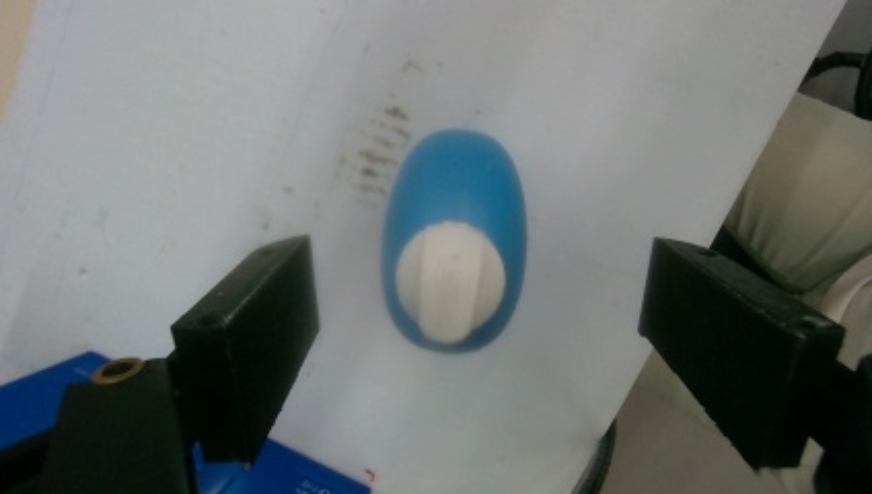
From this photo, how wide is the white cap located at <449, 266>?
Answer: Around 3.1 cm, I'd say.
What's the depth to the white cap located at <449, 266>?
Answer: Approximately 12.5 cm.
